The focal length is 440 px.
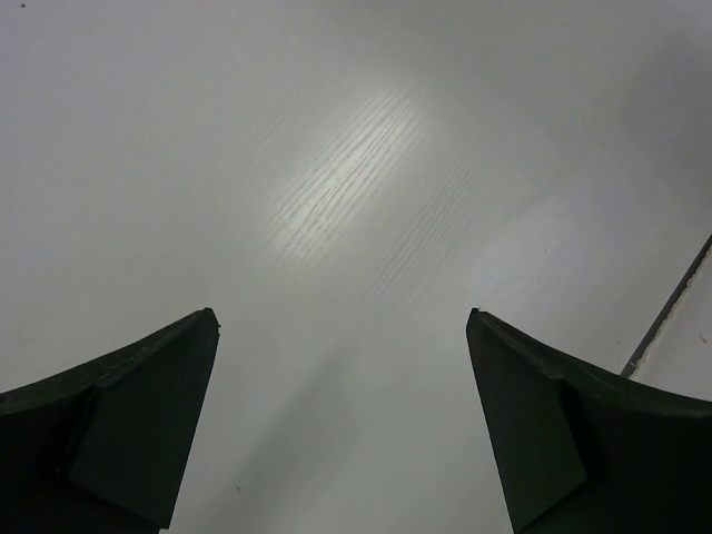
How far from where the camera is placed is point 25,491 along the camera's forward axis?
65 mm

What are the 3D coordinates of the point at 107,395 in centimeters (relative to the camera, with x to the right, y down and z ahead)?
(-5.0, 2.5, 8.5)

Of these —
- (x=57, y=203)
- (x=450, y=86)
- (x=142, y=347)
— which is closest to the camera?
(x=142, y=347)

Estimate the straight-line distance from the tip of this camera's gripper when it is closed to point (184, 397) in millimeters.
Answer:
54

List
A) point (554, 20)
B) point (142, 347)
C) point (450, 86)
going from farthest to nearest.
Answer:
point (554, 20)
point (450, 86)
point (142, 347)

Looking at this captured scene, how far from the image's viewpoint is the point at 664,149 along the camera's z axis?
1.331ft

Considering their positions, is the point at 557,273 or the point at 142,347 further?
the point at 557,273

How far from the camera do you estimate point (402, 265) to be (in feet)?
1.143

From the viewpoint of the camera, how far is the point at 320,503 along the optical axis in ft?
1.074

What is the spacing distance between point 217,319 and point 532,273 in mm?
259

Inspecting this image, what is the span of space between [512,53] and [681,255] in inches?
9.60

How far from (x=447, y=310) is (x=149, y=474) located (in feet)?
0.917

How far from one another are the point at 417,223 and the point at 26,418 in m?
0.309

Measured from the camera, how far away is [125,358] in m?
0.101

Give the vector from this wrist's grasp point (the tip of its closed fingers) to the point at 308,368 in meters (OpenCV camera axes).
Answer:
(-0.032, 0.058, 0.181)

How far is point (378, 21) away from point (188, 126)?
0.574 feet

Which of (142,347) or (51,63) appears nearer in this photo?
(142,347)

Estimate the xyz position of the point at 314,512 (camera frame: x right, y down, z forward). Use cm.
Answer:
(-3.5, 18.4, 32.6)

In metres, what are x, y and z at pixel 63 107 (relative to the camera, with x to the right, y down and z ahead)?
(-0.209, -0.113, 0.304)

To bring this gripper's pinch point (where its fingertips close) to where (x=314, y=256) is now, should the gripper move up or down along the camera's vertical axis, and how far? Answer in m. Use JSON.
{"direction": "up", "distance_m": 0.027}

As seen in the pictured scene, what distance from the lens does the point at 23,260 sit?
295 millimetres

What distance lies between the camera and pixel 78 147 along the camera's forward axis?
305 millimetres

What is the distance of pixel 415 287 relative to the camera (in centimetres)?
35.0

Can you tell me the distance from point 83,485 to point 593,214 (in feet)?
1.349

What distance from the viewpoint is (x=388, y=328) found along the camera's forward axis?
1.128 feet

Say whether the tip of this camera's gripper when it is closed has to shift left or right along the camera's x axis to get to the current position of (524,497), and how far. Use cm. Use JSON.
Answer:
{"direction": "right", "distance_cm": 4.5}

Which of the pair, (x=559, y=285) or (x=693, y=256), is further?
(x=693, y=256)
